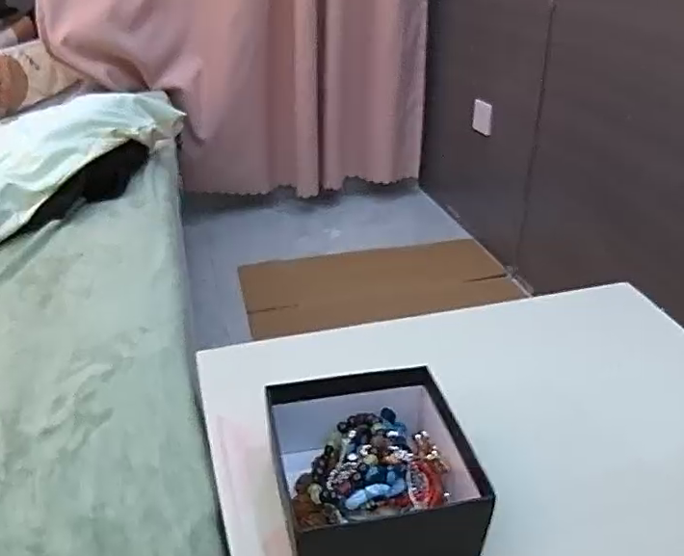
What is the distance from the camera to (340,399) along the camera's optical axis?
1.205 feet

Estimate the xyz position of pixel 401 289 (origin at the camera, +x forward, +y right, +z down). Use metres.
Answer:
(1.479, 0.147, 0.028)

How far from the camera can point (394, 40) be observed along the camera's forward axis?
5.697 feet

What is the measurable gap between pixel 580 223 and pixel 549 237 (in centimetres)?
13.0

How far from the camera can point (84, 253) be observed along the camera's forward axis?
68.6 centimetres

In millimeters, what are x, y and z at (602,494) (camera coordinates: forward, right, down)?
(342, 171, 137)

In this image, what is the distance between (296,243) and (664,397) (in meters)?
1.372

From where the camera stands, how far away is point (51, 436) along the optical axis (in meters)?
0.400

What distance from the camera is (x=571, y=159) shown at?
122.2cm

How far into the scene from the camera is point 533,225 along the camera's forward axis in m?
1.408

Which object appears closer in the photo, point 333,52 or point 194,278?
point 194,278

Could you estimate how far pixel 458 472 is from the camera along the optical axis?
31.6 centimetres

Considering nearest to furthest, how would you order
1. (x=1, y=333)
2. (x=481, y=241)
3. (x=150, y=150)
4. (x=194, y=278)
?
1. (x=1, y=333)
2. (x=150, y=150)
3. (x=194, y=278)
4. (x=481, y=241)

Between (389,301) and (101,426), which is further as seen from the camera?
(389,301)

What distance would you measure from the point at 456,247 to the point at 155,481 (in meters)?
1.418

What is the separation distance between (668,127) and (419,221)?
3.271 ft

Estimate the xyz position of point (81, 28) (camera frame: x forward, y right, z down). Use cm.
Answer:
(141.6, -70.9, -71.1)

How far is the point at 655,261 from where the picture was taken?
994 millimetres

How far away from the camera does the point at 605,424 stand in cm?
40.2

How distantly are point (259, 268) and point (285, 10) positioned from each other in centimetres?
77.2

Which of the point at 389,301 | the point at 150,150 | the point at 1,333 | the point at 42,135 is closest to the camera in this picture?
the point at 1,333

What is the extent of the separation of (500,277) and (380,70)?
75.7cm
